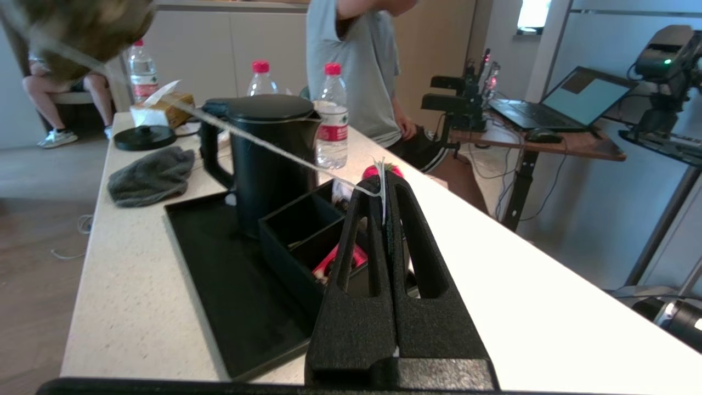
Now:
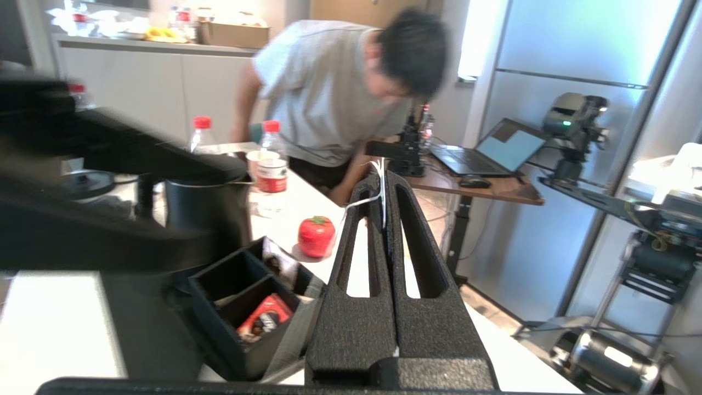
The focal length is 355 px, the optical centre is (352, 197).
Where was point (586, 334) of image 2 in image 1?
[670, 303]
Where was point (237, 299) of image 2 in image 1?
[310, 242]
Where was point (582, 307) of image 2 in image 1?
[657, 276]
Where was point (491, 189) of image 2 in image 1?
[563, 144]
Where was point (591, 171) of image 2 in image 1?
[684, 125]
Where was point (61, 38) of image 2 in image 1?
out of view
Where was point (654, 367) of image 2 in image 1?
out of view
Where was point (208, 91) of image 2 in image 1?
[256, 50]
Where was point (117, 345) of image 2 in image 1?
[191, 285]
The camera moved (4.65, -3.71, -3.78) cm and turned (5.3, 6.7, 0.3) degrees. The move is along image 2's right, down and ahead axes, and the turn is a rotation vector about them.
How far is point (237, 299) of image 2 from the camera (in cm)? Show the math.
In image 1: (310, 242)
Lens distortion: small
Without the rotation = (310, 242) rotated by (-5.3, -6.7, -0.3) degrees = (266, 278)
Parallax in x = 266 − 237 = 29 px
Pixels from centre = 266 − 352 = -86 px
Depth = (focal length × move right − pixels from centre × move ahead) ÷ parallax = (355 × 4.65 − (-86) × (-3.78)) ÷ 29 = (1650.75 − 325.08) ÷ 29 = 1325.67 ÷ 29 = 45.7 cm
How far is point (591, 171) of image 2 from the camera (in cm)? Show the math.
In image 1: (684, 125)
Lens distortion: small
Without the rotation = (684, 125) rotated by (-5.3, -6.7, -0.3) degrees = (610, 162)
Parallax in x = 610 − 591 = 19 px
Pixels from centre = 610 − 352 = 258 px
Depth = (focal length × move right − pixels from centre × move ahead) ÷ parallax = (355 × 4.65 − 258 × (-3.78)) ÷ 19 = (1650.75 − (-975.24)) ÷ 19 = 2625.99 ÷ 19 = 138.2 cm
